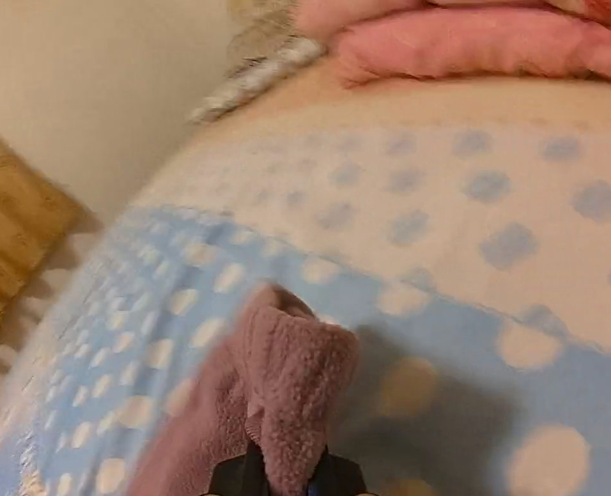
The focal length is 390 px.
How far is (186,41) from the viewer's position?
5.641 ft

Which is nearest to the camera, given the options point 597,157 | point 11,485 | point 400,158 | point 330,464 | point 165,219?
point 330,464

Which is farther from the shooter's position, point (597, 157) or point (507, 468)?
point (597, 157)

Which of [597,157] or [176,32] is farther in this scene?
[176,32]

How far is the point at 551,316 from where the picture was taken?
0.159 meters

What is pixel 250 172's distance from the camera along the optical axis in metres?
0.534

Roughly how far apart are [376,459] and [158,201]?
2.621 ft

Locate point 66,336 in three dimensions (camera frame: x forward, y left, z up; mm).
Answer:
(646, 463, -154)

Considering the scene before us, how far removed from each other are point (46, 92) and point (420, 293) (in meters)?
1.929

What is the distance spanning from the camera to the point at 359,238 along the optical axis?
28.6cm

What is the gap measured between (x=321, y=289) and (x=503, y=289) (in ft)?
0.410

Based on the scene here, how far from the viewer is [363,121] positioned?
438mm

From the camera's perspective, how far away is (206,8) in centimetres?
144.0

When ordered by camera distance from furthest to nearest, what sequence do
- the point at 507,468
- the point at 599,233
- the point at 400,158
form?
the point at 400,158, the point at 599,233, the point at 507,468

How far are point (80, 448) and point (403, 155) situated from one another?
17.39 inches

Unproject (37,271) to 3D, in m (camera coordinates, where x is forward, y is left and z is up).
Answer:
(1.558, 1.269, -0.053)

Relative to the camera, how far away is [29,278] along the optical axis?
5.047 ft

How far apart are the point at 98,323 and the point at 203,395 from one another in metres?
0.470

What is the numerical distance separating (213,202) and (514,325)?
457 millimetres

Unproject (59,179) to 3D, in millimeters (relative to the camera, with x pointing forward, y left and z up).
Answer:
(1558, 1125, 375)

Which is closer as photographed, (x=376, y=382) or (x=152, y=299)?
(x=376, y=382)

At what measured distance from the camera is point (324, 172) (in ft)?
1.304

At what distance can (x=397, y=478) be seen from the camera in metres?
0.147
